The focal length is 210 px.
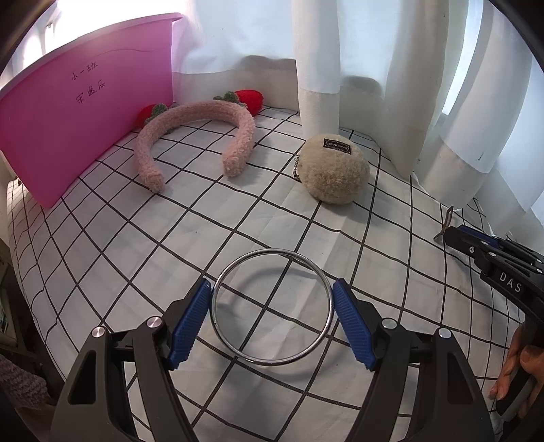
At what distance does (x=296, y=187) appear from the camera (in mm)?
190

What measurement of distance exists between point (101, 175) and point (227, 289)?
226 mm

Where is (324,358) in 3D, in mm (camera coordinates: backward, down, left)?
(-107, 80, -32)

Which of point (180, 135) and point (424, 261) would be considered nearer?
point (424, 261)

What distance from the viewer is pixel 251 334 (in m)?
0.115

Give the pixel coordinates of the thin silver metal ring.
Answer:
[271, 306]

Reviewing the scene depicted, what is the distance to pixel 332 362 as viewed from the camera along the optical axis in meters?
0.106

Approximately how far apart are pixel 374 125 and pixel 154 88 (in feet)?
1.173

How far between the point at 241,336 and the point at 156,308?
6.1cm

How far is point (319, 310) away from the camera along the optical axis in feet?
0.414

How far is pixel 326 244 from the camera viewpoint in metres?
0.156

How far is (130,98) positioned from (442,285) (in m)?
0.451

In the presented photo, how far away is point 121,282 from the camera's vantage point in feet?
0.408

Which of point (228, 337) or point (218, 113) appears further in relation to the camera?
point (218, 113)

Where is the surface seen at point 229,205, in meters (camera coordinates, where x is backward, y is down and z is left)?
(-0.173, -0.019, 0.037)

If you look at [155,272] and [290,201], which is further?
[290,201]

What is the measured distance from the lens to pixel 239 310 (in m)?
0.123

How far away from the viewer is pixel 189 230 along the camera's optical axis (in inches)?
6.15
